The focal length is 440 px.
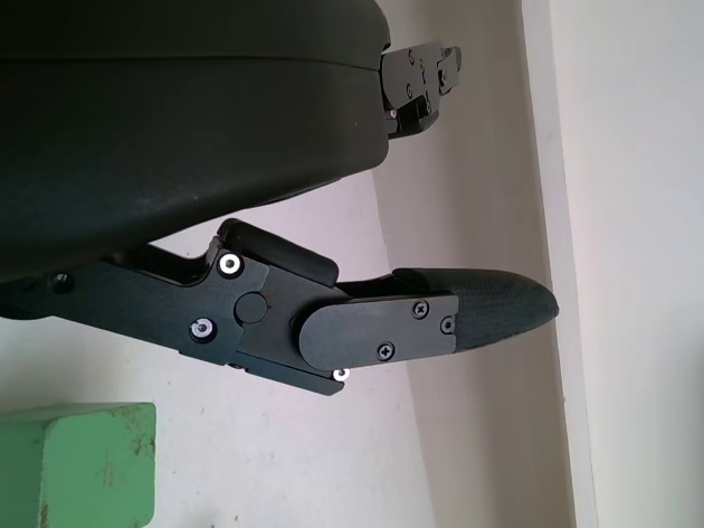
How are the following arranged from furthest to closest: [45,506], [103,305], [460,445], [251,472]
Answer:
1. [460,445]
2. [251,472]
3. [45,506]
4. [103,305]

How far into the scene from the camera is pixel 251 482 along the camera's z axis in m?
0.286

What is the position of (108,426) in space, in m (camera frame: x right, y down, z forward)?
(-0.083, 0.056, 0.149)

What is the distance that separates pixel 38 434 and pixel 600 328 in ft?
1.718

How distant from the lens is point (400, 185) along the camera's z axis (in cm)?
52.7

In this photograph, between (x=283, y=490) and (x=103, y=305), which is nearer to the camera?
(x=103, y=305)

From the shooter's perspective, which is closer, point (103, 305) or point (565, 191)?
point (103, 305)

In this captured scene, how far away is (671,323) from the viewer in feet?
1.542

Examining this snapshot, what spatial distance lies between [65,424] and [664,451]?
2.017ft

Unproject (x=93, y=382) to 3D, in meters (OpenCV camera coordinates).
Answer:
(-0.115, 0.052, 0.194)

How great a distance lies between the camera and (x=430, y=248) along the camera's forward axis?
1.763ft

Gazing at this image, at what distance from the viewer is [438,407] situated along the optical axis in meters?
0.602

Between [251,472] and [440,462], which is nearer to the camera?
[251,472]

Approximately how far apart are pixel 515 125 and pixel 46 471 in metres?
0.473

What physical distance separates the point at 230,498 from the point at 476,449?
17.13 inches

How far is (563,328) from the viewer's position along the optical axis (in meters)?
0.490

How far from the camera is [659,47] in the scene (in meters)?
0.406

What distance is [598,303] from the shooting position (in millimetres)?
488

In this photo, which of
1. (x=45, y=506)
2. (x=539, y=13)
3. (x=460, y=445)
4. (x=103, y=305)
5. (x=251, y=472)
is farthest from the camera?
(x=460, y=445)

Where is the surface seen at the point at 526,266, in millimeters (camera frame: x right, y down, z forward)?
(200, 3, 502)

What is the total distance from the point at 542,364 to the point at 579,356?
51mm

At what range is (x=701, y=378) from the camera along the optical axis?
477 mm

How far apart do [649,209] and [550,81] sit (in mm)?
167
